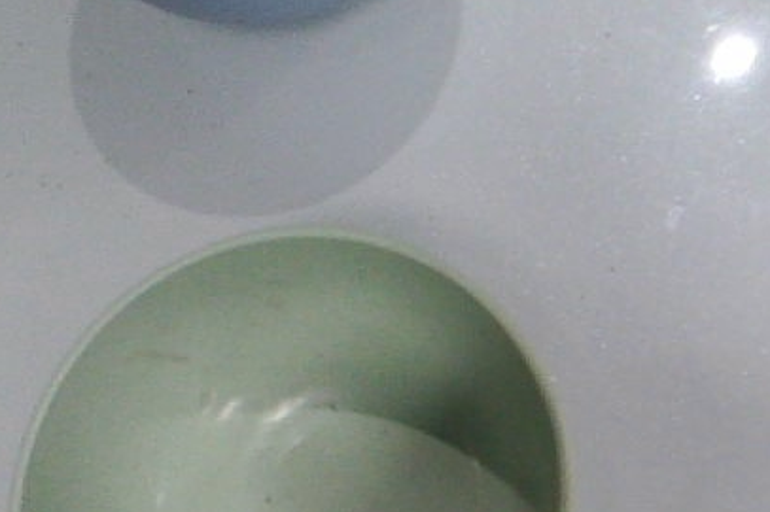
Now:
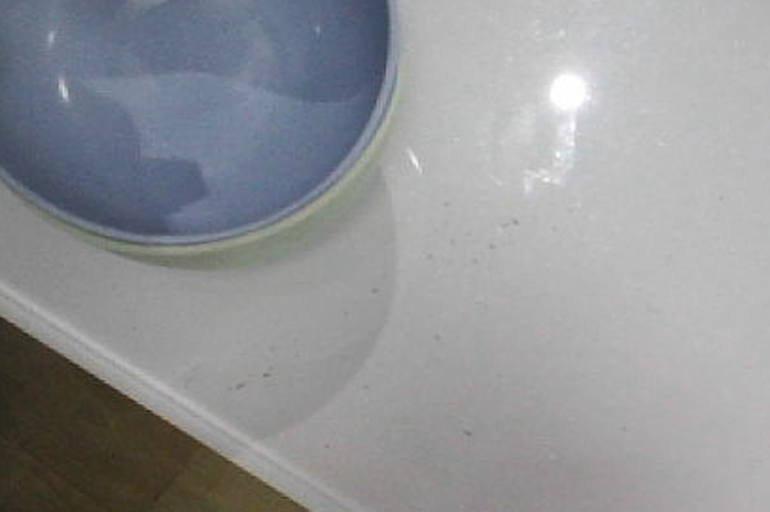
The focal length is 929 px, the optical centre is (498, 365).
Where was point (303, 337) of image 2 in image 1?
out of view
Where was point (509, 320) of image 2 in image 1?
out of view
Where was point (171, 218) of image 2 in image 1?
out of view
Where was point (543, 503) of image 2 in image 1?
out of view
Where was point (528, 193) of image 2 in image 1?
out of view
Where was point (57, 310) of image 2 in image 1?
out of view
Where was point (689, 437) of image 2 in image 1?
out of view
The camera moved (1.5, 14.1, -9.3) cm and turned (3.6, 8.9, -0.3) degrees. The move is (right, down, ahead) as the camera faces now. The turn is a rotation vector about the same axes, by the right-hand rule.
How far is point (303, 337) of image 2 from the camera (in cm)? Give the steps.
Match in image 1: out of view, so can't triangulate
Depth ≈ 32.8 cm
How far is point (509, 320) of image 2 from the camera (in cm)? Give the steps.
Match in image 1: out of view, so can't triangulate
Depth ≈ 33.1 cm
